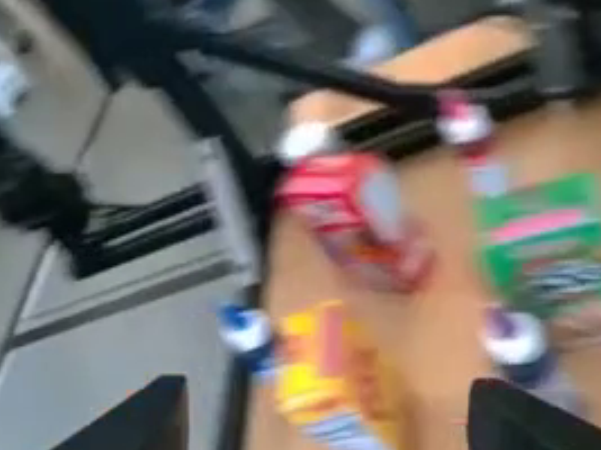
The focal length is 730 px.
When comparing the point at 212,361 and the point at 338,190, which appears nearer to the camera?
the point at 338,190

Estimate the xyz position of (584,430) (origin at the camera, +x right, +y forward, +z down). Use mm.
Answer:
(33, 85, 24)

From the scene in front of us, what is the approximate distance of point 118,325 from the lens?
7.591 ft

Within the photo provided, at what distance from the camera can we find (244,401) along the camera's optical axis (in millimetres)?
619

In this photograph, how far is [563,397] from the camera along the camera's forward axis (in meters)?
0.44

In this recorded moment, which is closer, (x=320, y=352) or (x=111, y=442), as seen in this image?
(x=111, y=442)

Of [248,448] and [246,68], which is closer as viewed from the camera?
[248,448]

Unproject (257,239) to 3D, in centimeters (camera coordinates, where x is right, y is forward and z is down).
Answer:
(-4.5, 75.6, 1.6)

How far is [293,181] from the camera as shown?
1.905ft

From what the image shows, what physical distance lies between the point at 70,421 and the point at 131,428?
86.62 inches

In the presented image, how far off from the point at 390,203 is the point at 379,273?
0.222 ft

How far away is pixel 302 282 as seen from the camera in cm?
69.0

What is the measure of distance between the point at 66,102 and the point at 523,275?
377.7 centimetres

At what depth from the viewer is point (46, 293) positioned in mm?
2693

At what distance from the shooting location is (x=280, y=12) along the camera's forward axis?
2.56 metres

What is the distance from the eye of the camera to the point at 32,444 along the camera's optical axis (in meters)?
2.11

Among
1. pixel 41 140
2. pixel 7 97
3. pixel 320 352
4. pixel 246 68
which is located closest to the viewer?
pixel 320 352

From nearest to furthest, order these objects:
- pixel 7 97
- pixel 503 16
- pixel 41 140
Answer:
pixel 503 16
pixel 41 140
pixel 7 97

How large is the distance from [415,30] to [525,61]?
145.5 cm

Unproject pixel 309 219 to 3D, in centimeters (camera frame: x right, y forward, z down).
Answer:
(0.6, 59.1, -0.4)

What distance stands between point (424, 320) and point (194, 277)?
1759mm

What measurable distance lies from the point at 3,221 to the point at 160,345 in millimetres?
1366

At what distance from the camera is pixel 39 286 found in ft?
9.07
